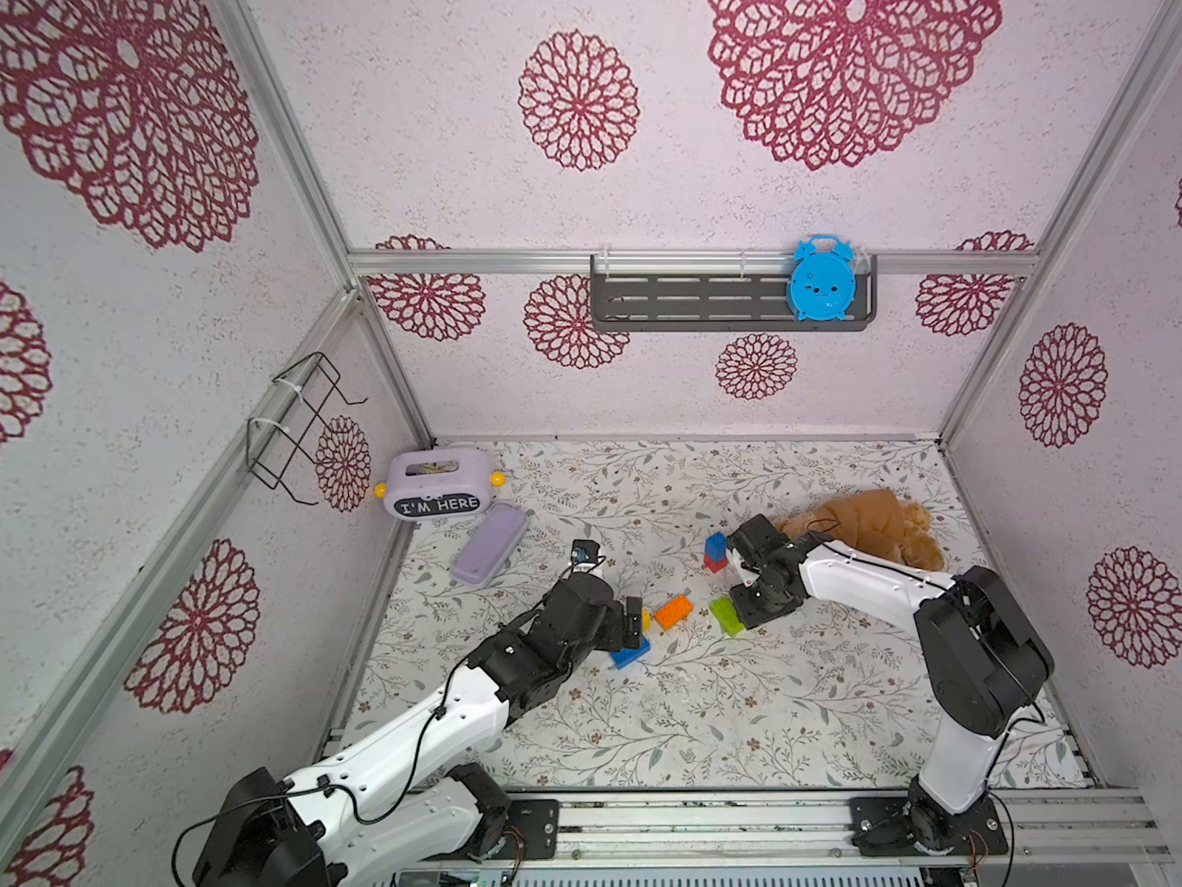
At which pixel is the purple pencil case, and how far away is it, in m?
(483, 554), 1.011 m
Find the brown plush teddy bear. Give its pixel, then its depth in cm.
(903, 532), 97.8 cm
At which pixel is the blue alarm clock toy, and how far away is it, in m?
(821, 281), 0.904 m
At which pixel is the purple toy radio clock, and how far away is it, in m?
(448, 482), 1.040 m
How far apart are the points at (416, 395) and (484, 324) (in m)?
0.249
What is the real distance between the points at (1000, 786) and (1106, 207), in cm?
88.9
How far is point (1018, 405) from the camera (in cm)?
104.9
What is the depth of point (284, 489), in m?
0.747
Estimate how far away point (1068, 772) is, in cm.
80.7
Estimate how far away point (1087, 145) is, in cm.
82.4
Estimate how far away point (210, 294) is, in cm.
68.0
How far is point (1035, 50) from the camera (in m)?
0.739
